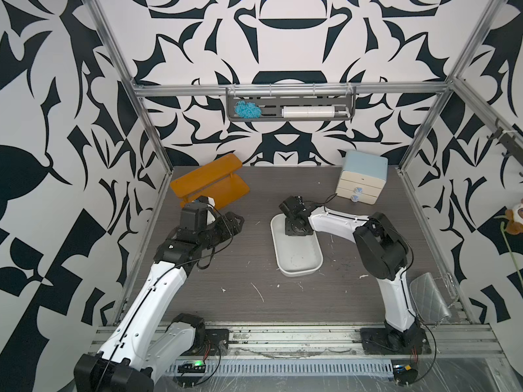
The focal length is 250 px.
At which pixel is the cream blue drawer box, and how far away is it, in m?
(363, 178), 0.987 m
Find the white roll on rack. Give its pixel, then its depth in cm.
(287, 111), 91.3 cm
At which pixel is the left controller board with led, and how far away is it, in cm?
(193, 366), 73.2 cm
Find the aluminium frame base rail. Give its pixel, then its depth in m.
(469, 343), 0.764 m
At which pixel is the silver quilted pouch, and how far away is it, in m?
(430, 306), 0.763 m
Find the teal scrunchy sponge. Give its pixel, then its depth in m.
(244, 109), 0.923 m
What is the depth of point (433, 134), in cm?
104.0
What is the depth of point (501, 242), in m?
0.724
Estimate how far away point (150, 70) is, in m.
0.900
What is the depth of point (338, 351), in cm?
73.7
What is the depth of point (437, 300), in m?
0.750
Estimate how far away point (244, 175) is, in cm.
120.7
